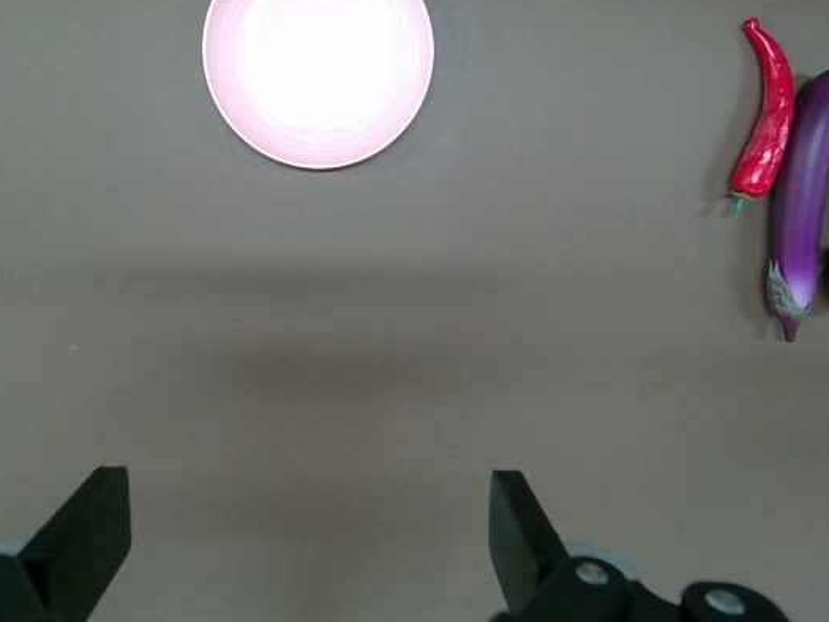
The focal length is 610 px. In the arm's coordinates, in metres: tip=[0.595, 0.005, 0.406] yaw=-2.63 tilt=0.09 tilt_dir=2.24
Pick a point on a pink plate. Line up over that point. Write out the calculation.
Pink plate: at (319, 37)
Going straight down, the gripper lands at: (333, 240)
Offset right in the picture: about -0.007 m
Offset up in the picture: about 0.181 m
Picture right, in the arm's axes = (cos(yaw), sin(yaw)) = (cos(-2.63), sin(-2.63)) = (-0.872, -0.490)
Picture up, in the arm's axes = (-sin(yaw), cos(yaw)) = (0.490, -0.872)
Move = offset right * picture right + offset up * picture up = -0.007 * (-0.872, -0.490) + 0.181 * (0.490, -0.872) = (0.095, -0.154) m
Goal = tip + move = (0.595, 0.005) + (0.095, -0.154) = (0.690, -0.149) m
Length of the move = sqrt(0.095^2 + (-0.154)^2) = 0.181 m
Already lined up (within 0.02 m)? 0.181 >= 0.02, so no
